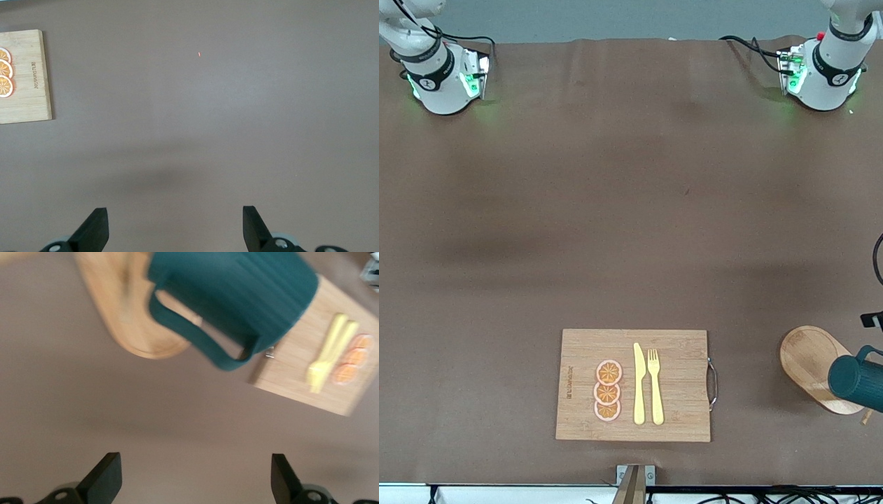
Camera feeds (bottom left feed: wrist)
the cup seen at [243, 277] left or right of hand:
Right
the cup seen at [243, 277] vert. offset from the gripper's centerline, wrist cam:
Up: 11.8 centimetres
